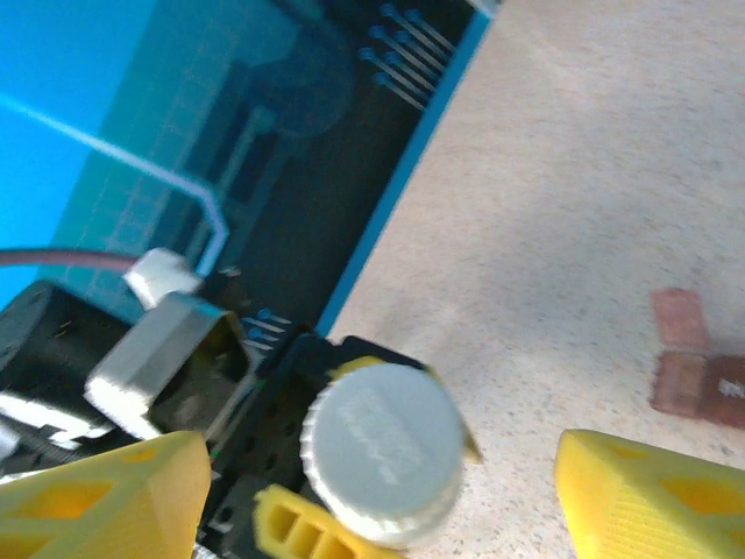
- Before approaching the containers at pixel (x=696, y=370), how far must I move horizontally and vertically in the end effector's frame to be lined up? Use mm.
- 190 mm to the right, 93 mm down
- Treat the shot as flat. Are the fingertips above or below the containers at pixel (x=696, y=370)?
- below
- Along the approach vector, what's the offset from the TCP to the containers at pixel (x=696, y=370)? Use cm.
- roughly 15.0 cm
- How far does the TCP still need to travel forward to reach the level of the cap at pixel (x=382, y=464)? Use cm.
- roughly 1.4 cm
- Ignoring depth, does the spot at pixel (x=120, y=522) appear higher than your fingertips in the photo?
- no
